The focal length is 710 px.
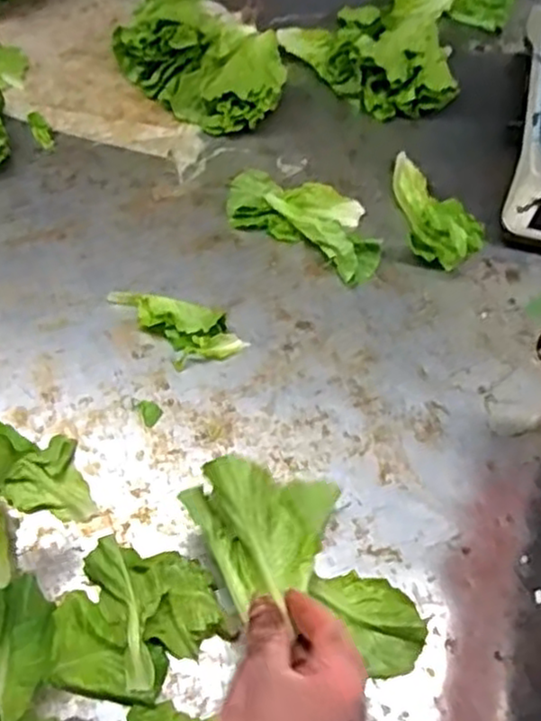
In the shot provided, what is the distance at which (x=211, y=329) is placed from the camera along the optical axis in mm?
617

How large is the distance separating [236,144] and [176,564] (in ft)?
1.461

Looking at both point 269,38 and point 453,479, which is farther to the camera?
point 269,38

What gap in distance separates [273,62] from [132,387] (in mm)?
375

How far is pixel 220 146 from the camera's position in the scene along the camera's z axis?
0.757 meters

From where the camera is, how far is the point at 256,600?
43.2cm

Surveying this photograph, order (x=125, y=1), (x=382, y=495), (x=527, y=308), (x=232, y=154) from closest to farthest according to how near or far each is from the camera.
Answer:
(x=382, y=495) < (x=527, y=308) < (x=232, y=154) < (x=125, y=1)

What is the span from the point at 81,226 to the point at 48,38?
0.276 metres

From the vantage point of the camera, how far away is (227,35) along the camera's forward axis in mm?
785

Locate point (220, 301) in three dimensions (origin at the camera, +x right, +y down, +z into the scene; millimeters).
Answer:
(-47, -53, 654)

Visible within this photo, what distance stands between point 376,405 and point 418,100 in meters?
0.345

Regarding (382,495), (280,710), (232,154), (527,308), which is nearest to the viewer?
(280,710)

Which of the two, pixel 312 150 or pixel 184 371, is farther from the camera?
pixel 312 150

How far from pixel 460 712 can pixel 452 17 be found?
0.739 meters

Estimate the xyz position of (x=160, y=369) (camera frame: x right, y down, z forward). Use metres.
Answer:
(-0.096, 0.009, 0.614)

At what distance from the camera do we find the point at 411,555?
1.810ft

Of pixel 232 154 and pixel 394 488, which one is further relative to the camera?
pixel 232 154

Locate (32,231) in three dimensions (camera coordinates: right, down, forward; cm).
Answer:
(-22.9, -12.4, 67.4)

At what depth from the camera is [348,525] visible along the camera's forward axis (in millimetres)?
557

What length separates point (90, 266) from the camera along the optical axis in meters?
0.664

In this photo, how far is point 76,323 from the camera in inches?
24.75

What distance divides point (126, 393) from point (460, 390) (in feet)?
0.931

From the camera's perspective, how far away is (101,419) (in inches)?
22.86
